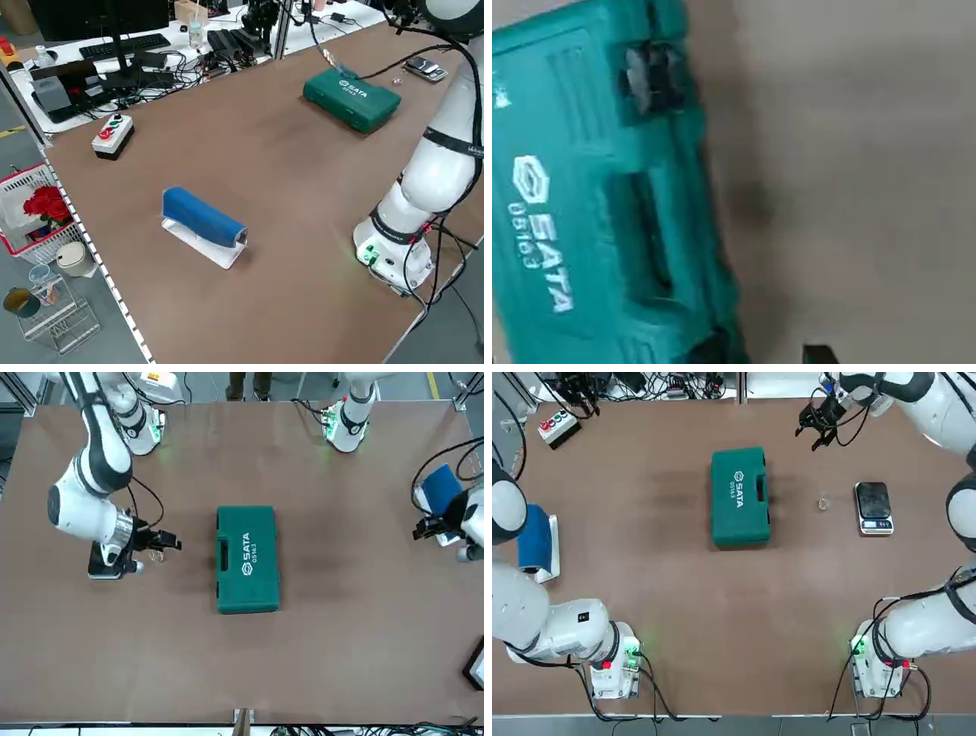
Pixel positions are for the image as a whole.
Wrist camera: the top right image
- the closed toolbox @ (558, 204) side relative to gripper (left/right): Left
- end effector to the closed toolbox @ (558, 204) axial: 26.5 cm
